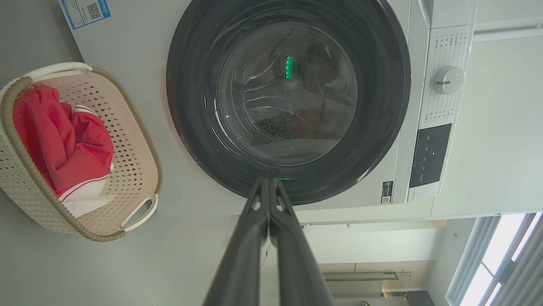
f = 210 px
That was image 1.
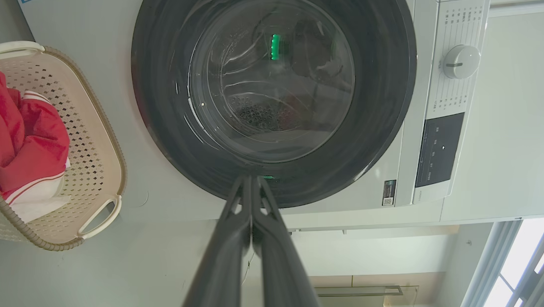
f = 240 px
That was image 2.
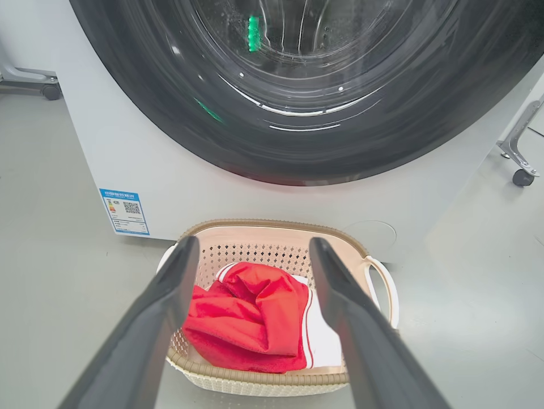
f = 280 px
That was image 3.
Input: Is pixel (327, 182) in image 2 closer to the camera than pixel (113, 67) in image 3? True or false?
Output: false
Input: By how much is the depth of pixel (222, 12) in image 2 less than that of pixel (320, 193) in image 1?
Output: 0.06 m
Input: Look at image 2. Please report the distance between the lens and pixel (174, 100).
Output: 0.41 m
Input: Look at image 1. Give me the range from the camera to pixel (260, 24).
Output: 0.36 m
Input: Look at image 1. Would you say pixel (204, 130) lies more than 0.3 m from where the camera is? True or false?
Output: true
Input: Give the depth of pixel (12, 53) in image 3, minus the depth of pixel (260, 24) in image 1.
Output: 0.40 m
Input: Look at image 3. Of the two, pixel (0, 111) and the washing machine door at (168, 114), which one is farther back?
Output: pixel (0, 111)
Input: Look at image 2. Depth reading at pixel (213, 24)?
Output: 0.38 m
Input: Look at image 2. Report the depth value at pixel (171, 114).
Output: 0.42 m
